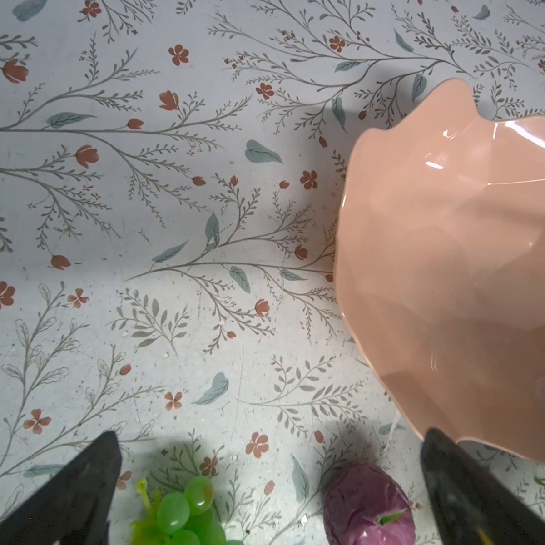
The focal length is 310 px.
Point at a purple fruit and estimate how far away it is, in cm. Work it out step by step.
Position in the image: (367, 509)
Edges: (324, 502), (408, 502)
Size in pixels = 408 - 324 = 84 px
Real size: about 5.5 cm
Distance = focal length * real size / size in pixels = 310 * 5.5 / 84 = 20.3 cm
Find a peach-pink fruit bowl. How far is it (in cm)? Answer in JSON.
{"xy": [473, 258], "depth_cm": 28.2}
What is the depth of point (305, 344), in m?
0.24
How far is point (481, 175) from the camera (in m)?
0.27
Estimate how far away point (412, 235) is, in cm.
27.2
